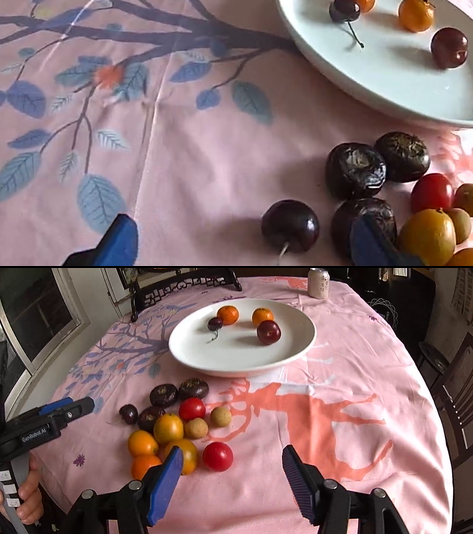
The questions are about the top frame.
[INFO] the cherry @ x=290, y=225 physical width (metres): 0.031
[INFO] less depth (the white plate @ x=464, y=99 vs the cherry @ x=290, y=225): cherry
